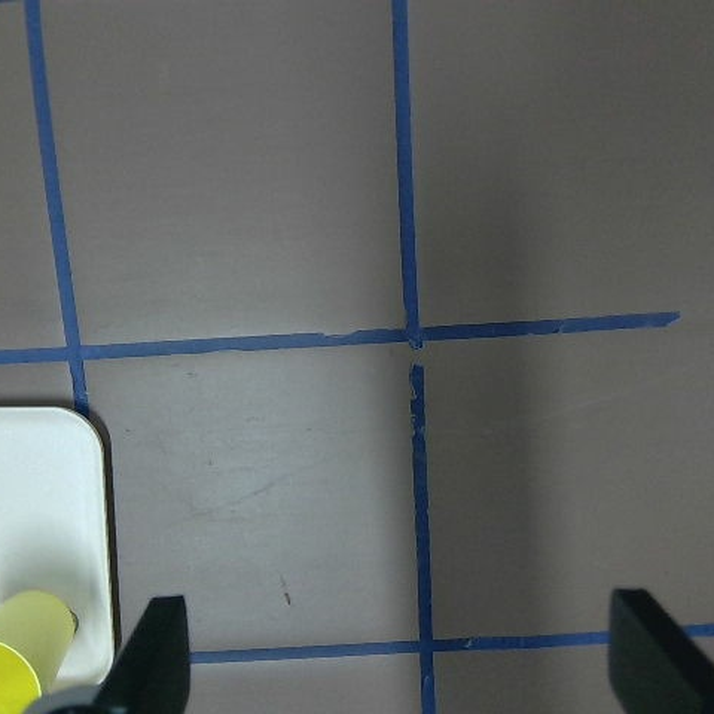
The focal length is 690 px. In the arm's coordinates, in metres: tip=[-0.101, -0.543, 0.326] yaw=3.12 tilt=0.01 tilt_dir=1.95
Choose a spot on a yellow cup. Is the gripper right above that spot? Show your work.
Yellow cup: pixel (5, 661)
Spot straight below the gripper: (361, 384)
Offset right in the image ≈ -0.252 m
Offset up in the image ≈ -0.182 m
Image right, in the arm's axes = (cos(yaw), sin(yaw)) = (cos(3.12), sin(3.12)) = (-1.000, 0.022)
Image up, in the arm's axes = (-sin(yaw), cos(yaw)) = (-0.022, -1.000)
Move = offset right · image right + offset up · image up = -0.252 · (-1.000, 0.022) + (-0.182) · (-0.022, -1.000) = (0.256, 0.176) m
Goal = tip + move = (-0.101, -0.543) + (0.256, 0.176) = (0.155, -0.367) m
Length of the move = √(0.256² + 0.176²) = 0.311 m
Lined up (within 0.02 m)? 0.311 ≥ 0.02, so no
